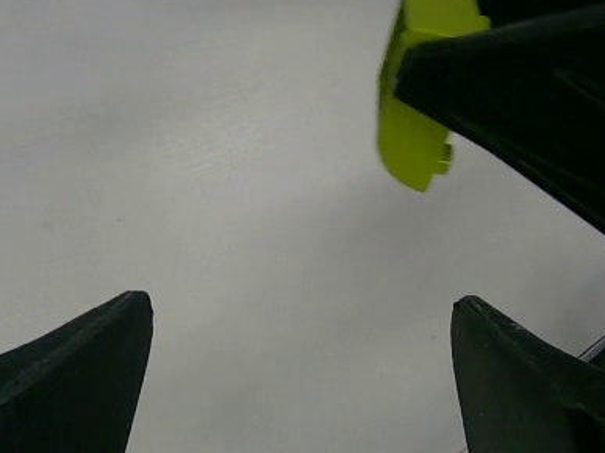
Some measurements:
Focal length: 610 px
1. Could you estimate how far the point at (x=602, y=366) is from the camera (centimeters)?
54.4 centimeters.
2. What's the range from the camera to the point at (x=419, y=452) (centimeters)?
43.6 centimeters.
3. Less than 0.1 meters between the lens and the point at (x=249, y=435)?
Nope.
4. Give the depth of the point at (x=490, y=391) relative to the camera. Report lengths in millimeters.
113 millimeters.
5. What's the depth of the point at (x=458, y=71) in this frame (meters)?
0.139 meters.
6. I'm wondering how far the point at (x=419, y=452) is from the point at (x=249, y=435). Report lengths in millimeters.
141 millimeters.
